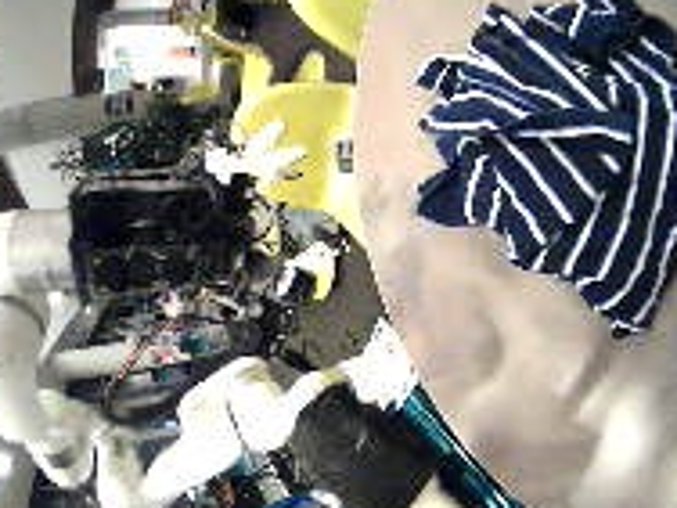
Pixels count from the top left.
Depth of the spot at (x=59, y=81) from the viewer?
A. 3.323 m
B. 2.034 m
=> B
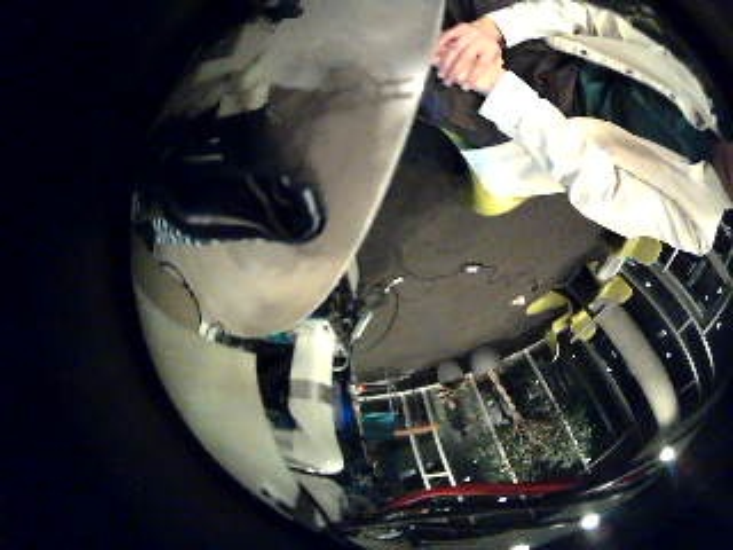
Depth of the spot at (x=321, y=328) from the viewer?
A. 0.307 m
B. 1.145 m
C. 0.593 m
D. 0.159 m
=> A
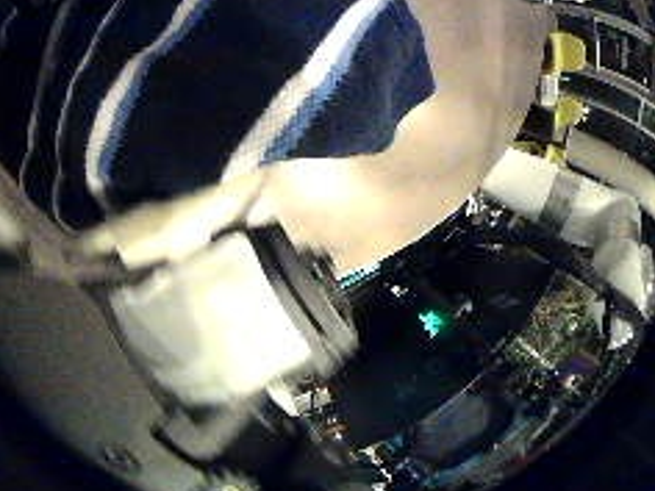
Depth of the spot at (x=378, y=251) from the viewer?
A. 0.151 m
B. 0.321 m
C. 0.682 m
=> A
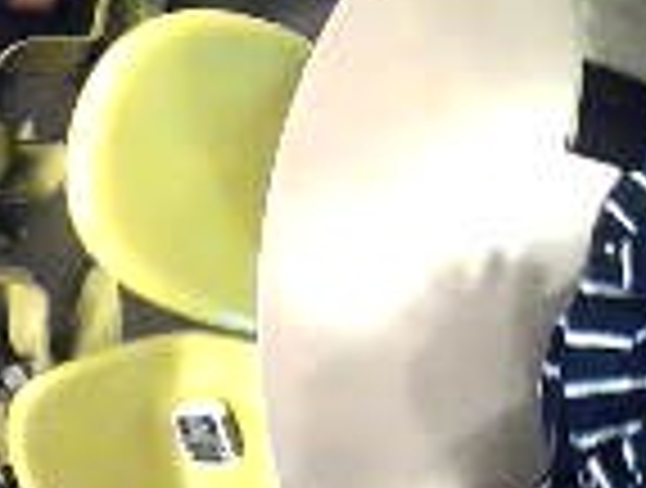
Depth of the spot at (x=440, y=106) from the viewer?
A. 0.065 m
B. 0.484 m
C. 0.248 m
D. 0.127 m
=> C
